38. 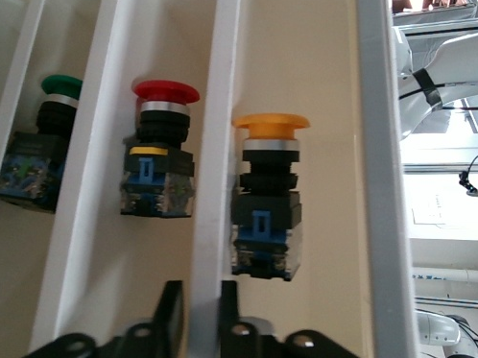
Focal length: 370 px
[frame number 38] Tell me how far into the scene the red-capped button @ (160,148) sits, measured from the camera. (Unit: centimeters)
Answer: About 19.3 cm from the camera.
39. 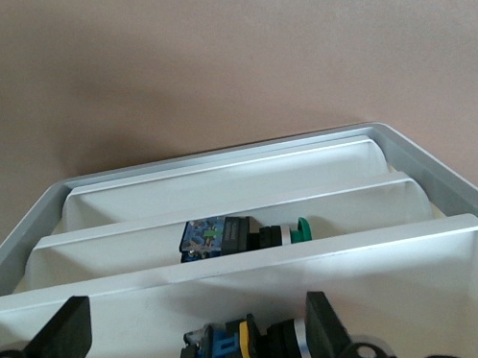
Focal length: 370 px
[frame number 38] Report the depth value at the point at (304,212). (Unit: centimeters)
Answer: Depth: 27.8 cm.
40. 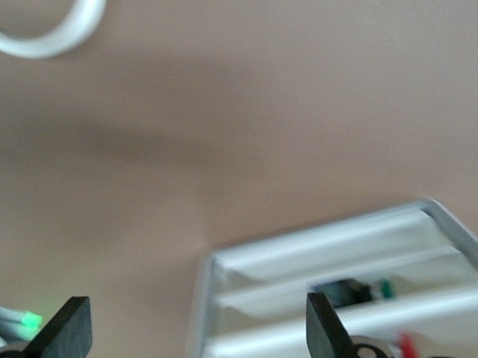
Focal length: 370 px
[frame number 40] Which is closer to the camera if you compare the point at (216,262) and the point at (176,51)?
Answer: Pretty sure it's the point at (176,51).
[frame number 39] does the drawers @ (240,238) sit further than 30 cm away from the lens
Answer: No
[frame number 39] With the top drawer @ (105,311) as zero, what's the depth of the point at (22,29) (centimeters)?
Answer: Estimated 8.1 cm.
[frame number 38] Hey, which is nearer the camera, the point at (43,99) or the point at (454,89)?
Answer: The point at (43,99), it seems.
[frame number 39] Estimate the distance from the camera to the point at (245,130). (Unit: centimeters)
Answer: 30.9 cm from the camera.
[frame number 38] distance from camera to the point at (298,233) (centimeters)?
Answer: It's about 18.5 cm away.
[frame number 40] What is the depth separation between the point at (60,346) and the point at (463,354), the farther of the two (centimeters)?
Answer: Just about 20.6 cm.
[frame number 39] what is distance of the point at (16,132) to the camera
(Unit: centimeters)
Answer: Close to 29.7 cm.
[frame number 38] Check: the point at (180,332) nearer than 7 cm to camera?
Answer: No
